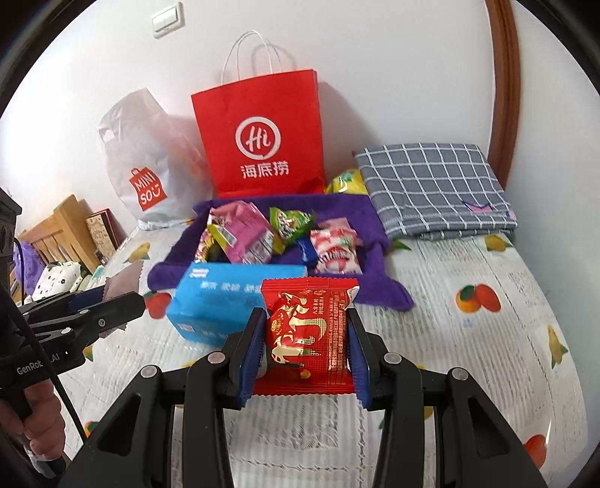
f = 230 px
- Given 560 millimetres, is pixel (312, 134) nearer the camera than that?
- yes
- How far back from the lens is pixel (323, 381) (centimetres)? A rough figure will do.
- 9 centimetres
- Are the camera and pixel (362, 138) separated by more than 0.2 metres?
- yes
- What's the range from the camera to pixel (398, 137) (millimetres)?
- 456 millimetres
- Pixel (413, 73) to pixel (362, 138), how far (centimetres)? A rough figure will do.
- 21 centimetres
